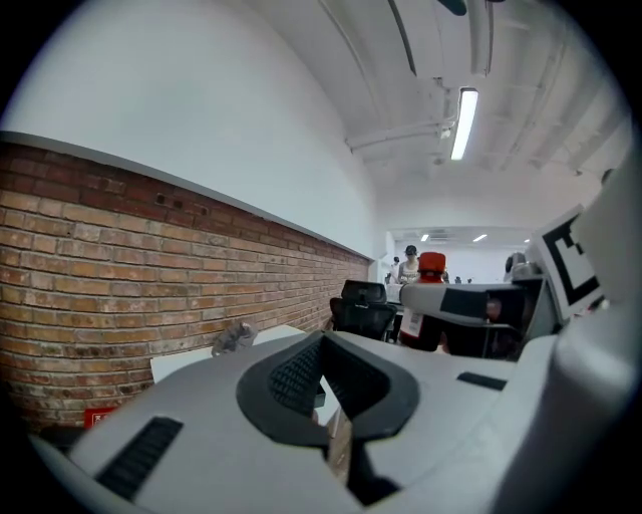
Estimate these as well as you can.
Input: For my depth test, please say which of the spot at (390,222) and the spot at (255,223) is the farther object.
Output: the spot at (390,222)
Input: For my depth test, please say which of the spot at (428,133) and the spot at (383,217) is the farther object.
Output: the spot at (383,217)
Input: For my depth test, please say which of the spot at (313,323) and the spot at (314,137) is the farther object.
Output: the spot at (313,323)
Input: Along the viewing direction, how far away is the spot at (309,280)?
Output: 1.30 m
